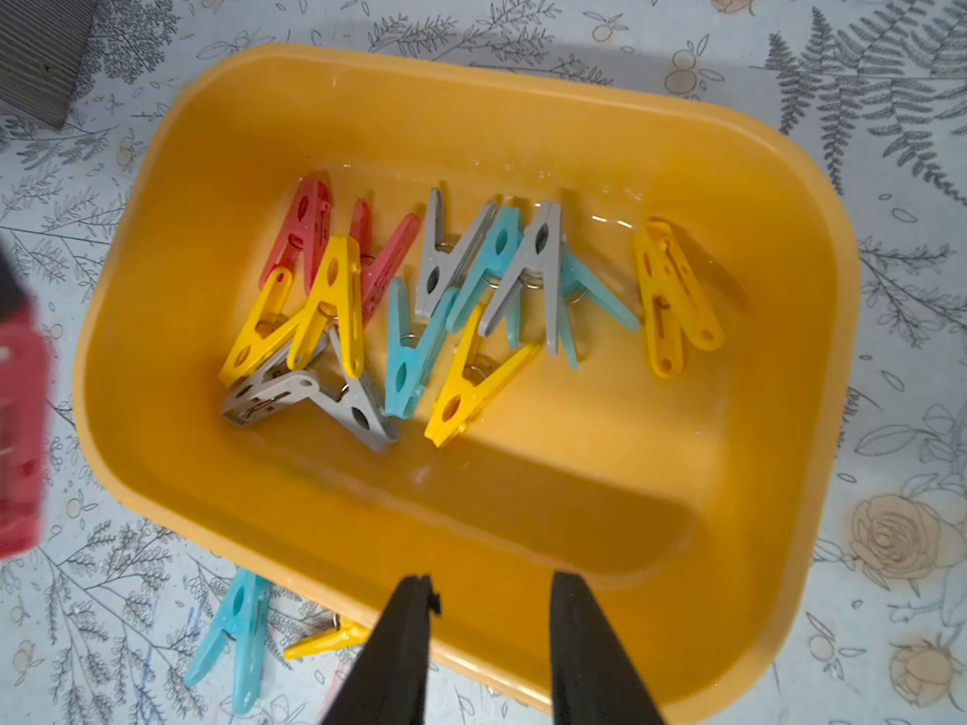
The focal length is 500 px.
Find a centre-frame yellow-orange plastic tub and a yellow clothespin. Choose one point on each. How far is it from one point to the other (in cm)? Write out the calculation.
Centre-frame yellow-orange plastic tub: pixel (637, 480), depth ≈ 19.5 cm
Yellow clothespin: pixel (671, 292), depth ≈ 18.6 cm
Gap in the image plane ≈ 6.9 cm
Depth gap = 19.5 − 18.6 = 0.9 cm
Straight-line distance = √(gap in the image plane² + depth gap²) = √(6.9² + 0.9²) = 7.0 cm
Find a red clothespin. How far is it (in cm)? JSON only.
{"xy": [306, 224], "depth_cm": 23.4}
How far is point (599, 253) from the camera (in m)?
0.214
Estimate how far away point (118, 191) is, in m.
0.283
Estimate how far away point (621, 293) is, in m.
0.209
